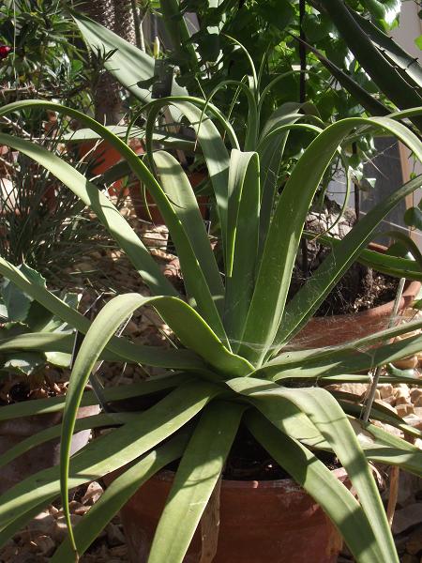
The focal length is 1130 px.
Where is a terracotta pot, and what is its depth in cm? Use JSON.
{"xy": [243, 524], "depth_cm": 149.1}
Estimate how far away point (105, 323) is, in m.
1.225
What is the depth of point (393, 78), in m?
1.550
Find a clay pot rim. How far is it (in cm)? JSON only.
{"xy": [254, 484], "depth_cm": 147.1}
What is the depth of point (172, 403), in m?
1.543
